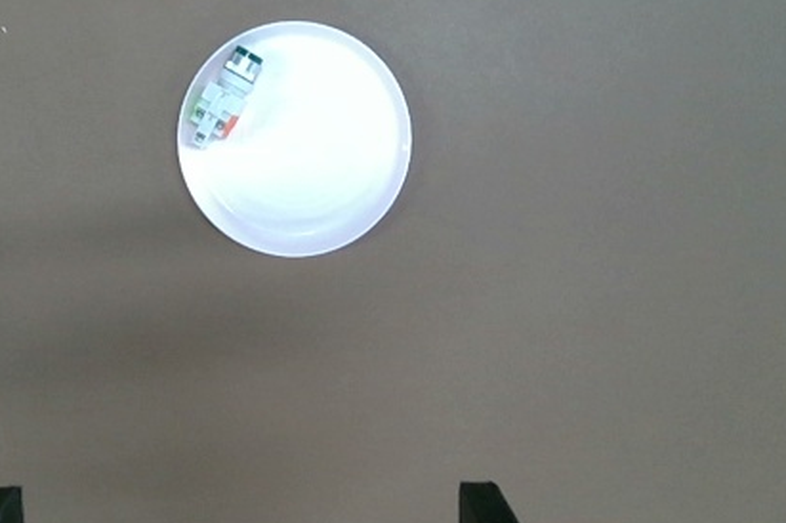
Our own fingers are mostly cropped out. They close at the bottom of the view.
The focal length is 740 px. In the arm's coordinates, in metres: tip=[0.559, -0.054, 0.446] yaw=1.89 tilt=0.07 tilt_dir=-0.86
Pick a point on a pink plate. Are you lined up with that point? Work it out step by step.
Pink plate: at (315, 161)
Where the gripper would land: (309, 224)
Gap right in the picture ≈ 0.005 m
Gap up in the picture ≈ 0.051 m
Picture right, in the arm's axes = (cos(yaw), sin(yaw)) = (cos(1.89), sin(1.89)) = (-0.314, 0.949)
Picture up, in the arm's axes = (-sin(yaw), cos(yaw)) = (-0.949, -0.314)
Move = gap right × picture right + gap up × picture up = 0.005 × (-0.314, 0.949) + 0.051 × (-0.949, -0.314) = (-0.050, -0.011) m
Goal = tip + move = (0.559, -0.054) + (-0.050, -0.011) = (0.509, -0.065) m
Length of the move = √((-0.050)² + (-0.011)²) = 0.051 m
Lined up (within 0.02 m)? 0.051 ≥ 0.02, so no
